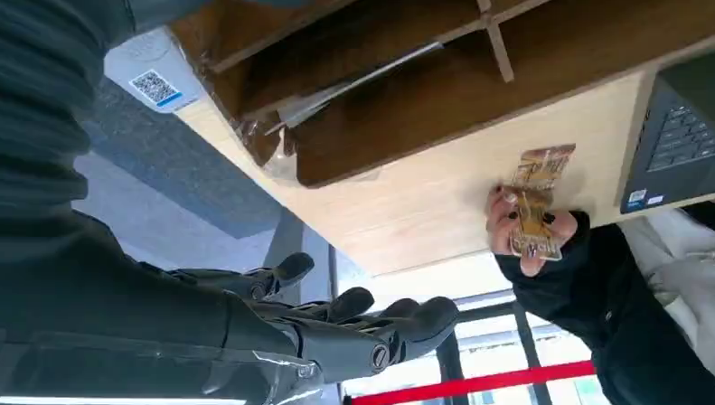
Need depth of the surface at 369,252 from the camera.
572 millimetres
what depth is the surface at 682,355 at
581 millimetres
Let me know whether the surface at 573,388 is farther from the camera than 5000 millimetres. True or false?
false
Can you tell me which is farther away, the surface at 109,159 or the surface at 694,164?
the surface at 109,159
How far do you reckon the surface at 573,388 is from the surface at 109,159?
3429 millimetres
